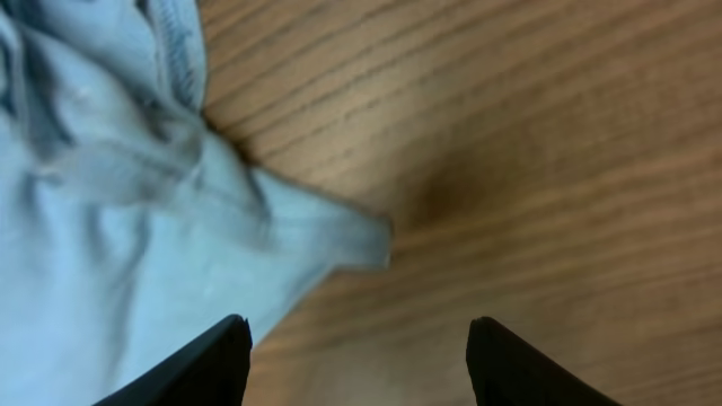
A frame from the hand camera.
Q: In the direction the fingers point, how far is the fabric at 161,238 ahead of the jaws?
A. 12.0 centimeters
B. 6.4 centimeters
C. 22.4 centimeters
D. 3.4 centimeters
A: B. 6.4 centimeters
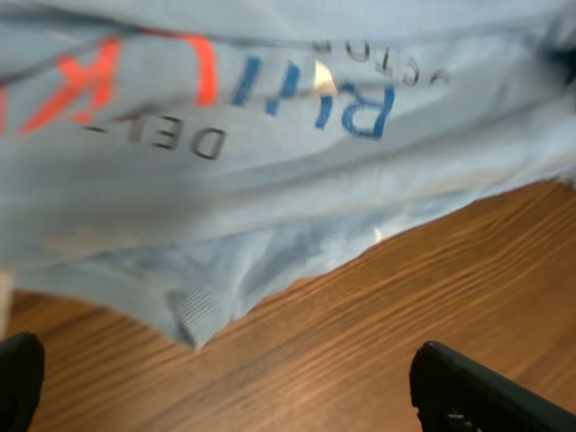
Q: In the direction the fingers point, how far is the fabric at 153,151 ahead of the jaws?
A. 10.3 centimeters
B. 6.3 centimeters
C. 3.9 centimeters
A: A. 10.3 centimeters
